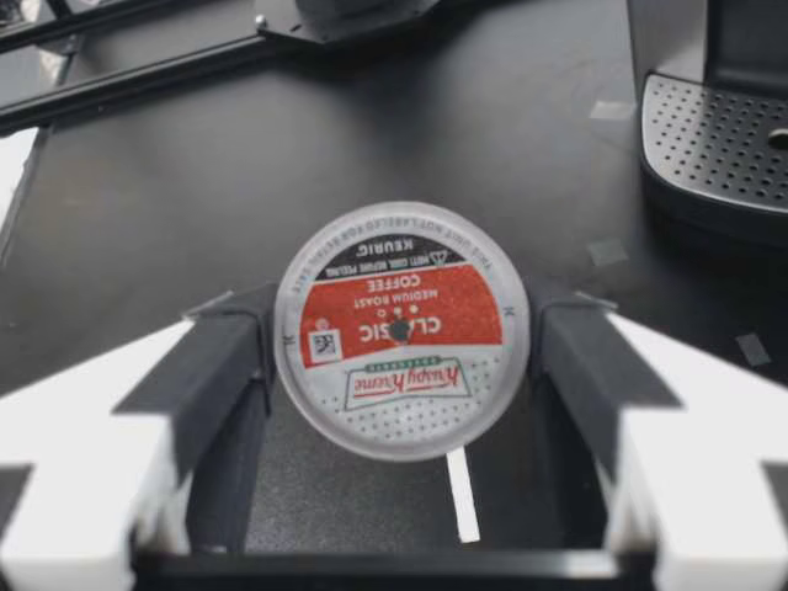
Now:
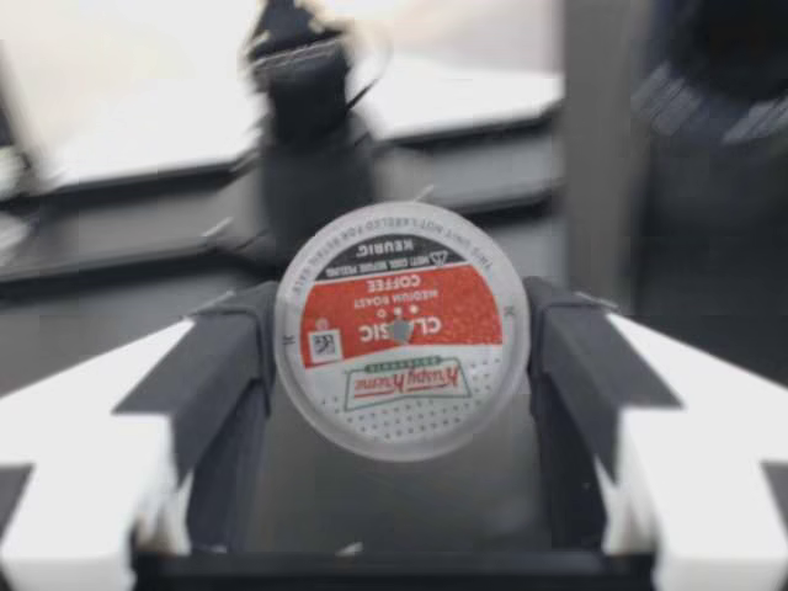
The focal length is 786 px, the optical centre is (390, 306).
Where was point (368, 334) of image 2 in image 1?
moved
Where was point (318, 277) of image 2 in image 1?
moved
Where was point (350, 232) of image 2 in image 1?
moved
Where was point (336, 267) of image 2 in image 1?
moved
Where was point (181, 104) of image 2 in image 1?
out of view
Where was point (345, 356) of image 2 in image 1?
moved
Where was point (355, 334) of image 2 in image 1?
moved
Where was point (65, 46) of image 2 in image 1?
out of view
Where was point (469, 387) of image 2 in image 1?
moved
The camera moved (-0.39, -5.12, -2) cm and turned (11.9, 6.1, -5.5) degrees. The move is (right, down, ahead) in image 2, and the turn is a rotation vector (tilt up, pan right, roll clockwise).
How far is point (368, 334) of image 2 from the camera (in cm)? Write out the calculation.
In image 1: it moved, so can't triangulate
Estimated depth ≈ 11.5 cm
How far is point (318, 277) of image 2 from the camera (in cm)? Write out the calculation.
In image 1: it moved, so can't triangulate
Estimated depth ≈ 11.6 cm
